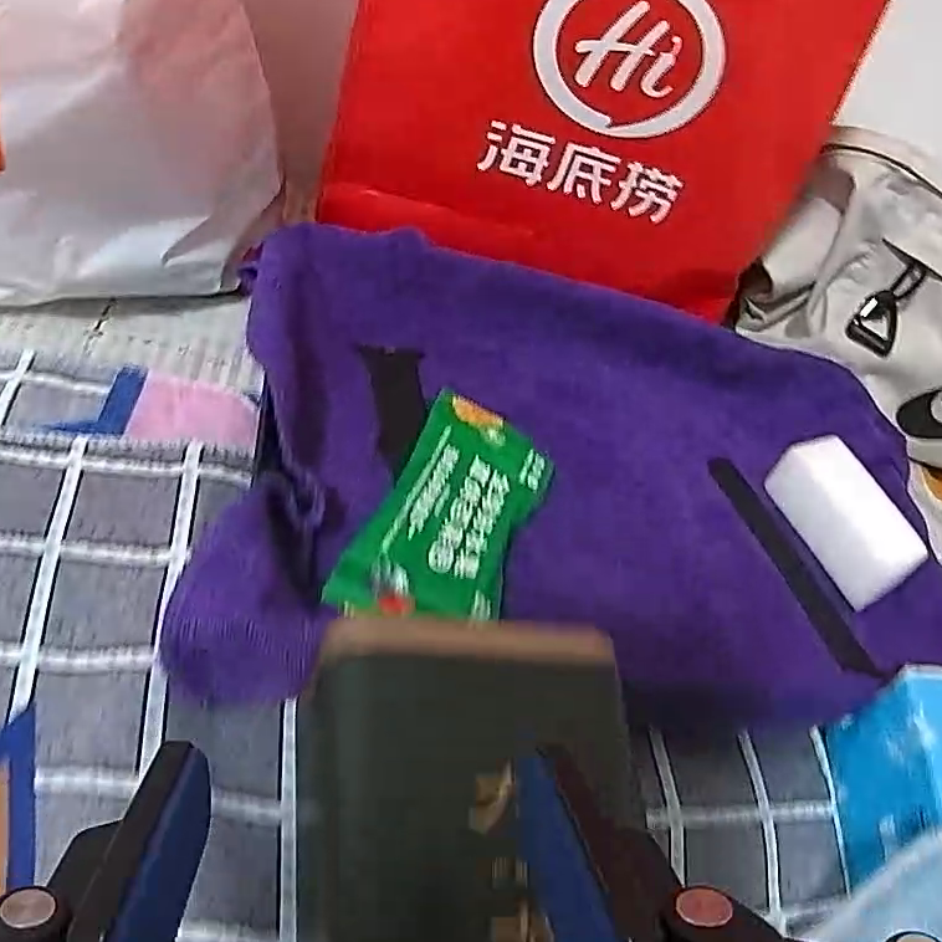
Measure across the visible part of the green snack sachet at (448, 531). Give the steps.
Real span ≈ 4.7 cm
Edge pixels: (388, 495), (506, 565)
Apparent span = √((506 − 388)² + (565 − 495)²) = 137 px
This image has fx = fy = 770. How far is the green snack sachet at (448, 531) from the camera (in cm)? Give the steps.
Depth = focal length × real span ÷ apparent span = 770 × 4.7 ÷ 137 = 26.4 cm
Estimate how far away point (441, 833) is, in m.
0.153
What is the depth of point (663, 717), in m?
0.254
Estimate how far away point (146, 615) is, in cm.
22.9
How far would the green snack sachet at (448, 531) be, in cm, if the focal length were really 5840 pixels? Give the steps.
Depth = focal length × real span ÷ apparent span = 5840 × 4.7 ÷ 137 = 200.4 cm
